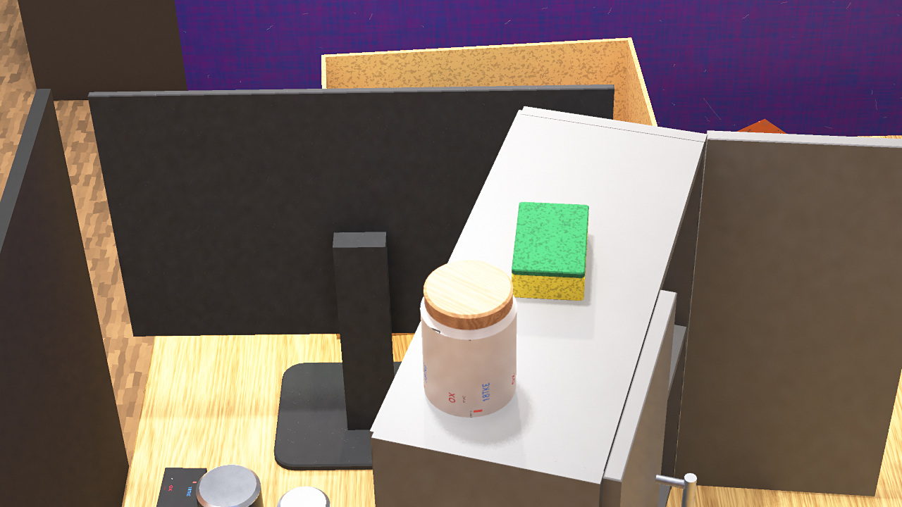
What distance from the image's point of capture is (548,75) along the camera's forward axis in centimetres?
215.8

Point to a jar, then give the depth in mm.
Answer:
(468, 339), 1200 mm

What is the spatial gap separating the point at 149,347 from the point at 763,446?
1.493m

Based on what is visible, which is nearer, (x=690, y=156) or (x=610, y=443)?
(x=610, y=443)

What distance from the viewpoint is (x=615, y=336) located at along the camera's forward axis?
132.6 centimetres

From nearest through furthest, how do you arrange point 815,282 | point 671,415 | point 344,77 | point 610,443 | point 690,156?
point 610,443
point 690,156
point 815,282
point 671,415
point 344,77

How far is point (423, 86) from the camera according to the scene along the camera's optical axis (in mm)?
2154

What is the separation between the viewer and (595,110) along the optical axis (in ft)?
5.392

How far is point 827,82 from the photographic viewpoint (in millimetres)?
2411

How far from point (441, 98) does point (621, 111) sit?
61.5 centimetres

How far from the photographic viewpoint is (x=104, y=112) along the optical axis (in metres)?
1.646

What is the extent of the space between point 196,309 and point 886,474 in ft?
2.574

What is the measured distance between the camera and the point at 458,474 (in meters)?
1.241

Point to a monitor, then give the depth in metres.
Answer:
[304, 224], 1.736 metres

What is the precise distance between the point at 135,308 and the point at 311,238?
221 mm

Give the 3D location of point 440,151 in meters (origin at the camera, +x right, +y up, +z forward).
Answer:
(-0.011, 0.103, 1.676)

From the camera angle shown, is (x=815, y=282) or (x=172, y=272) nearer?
(x=815, y=282)

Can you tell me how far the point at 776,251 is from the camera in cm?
160.8

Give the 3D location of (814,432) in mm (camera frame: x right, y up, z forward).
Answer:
(386, -190, 1758)
